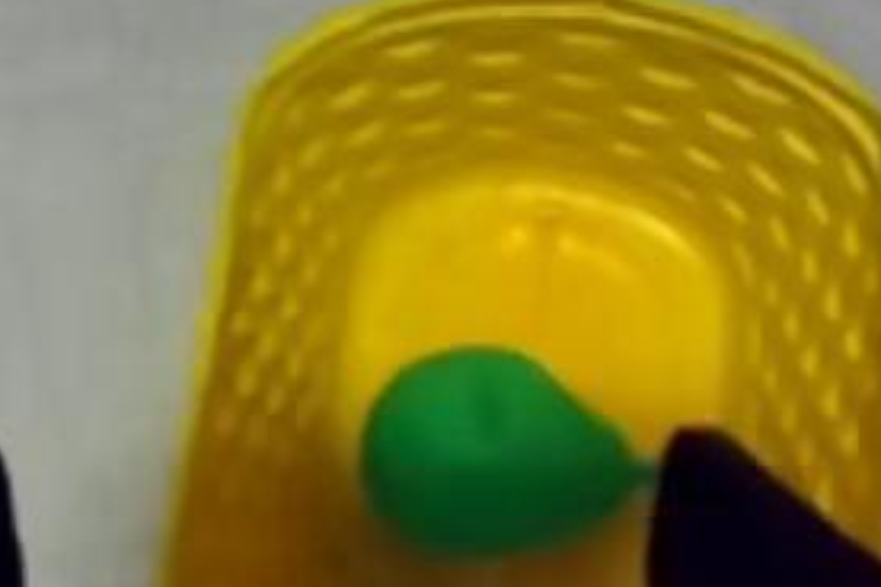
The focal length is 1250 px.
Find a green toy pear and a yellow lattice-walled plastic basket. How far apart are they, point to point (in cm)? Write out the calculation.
Green toy pear: pixel (489, 451), depth ≈ 33.9 cm
Yellow lattice-walled plastic basket: pixel (553, 14), depth ≈ 32.6 cm
Offset in the image plane ≈ 12.0 cm
Depth offset = 33.9 - 32.6 = 1.3 cm
Total distance = √(offset in the image plane² + depth offset²) = √(12.0² + 1.3²) = 12.1 cm
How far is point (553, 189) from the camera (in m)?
0.404
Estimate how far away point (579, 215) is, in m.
0.403
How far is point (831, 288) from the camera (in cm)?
34.0
